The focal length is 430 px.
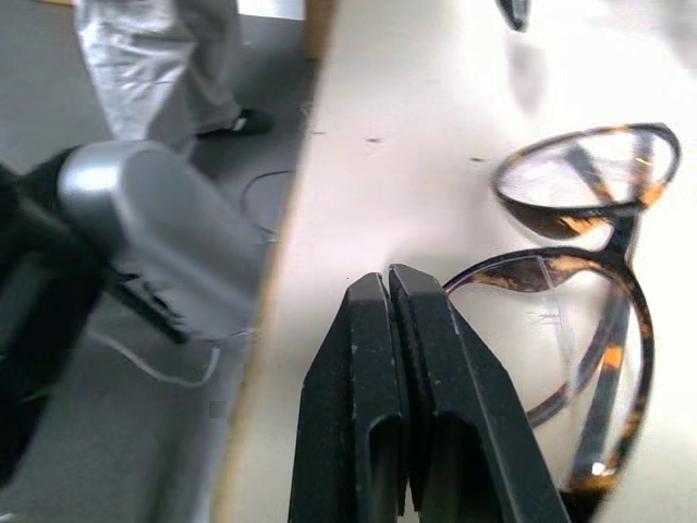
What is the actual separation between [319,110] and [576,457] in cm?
12.7

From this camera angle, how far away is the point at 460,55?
18.1cm

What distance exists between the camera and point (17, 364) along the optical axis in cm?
18.1

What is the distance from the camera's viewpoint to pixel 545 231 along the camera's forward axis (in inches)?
4.90

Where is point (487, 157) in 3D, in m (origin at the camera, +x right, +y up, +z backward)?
(0.048, 0.035, -0.143)

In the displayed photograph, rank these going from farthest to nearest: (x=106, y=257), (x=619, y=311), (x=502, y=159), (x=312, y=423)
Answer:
(x=106, y=257) → (x=502, y=159) → (x=619, y=311) → (x=312, y=423)

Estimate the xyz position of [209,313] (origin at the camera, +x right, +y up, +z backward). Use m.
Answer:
(-0.106, -0.042, -0.340)

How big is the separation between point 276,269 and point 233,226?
0.252m

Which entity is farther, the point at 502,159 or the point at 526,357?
the point at 502,159

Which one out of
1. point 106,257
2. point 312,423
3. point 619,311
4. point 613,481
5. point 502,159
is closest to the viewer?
point 312,423

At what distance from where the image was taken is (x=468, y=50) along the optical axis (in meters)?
0.184

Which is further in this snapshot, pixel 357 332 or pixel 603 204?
pixel 603 204

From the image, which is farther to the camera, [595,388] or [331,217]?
[331,217]

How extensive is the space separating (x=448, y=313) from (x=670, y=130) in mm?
146

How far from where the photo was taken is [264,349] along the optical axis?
9.8 cm

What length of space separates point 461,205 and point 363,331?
0.073 metres

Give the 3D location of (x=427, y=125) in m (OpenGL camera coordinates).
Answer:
(0.030, 0.048, -0.151)

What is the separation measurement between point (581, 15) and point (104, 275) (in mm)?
302

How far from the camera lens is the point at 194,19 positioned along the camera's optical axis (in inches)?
33.31

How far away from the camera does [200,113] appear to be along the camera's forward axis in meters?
0.975

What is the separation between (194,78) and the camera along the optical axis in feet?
3.007

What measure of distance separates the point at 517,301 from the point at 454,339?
0.051m

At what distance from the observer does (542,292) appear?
112 millimetres
